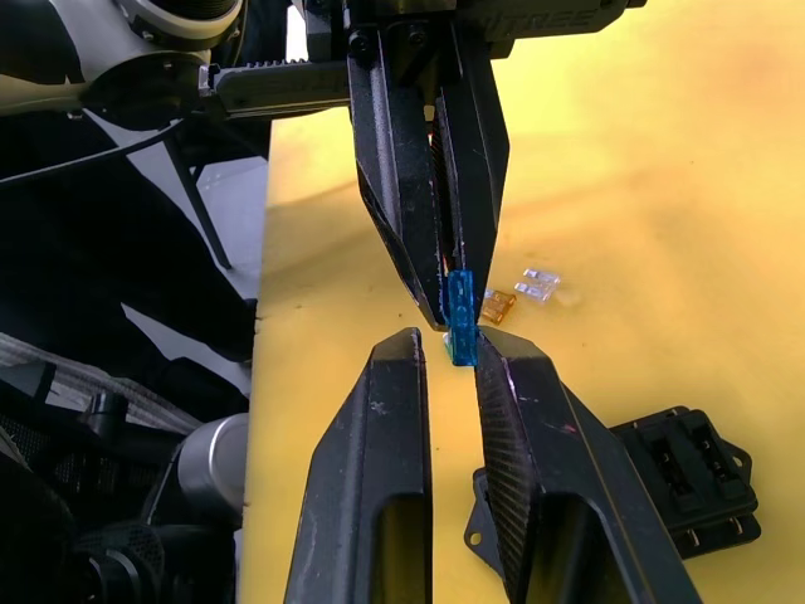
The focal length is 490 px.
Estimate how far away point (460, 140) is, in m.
0.104
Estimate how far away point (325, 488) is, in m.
0.062
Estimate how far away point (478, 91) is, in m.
0.109
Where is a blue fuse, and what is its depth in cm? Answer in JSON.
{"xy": [462, 313], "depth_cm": 9.3}
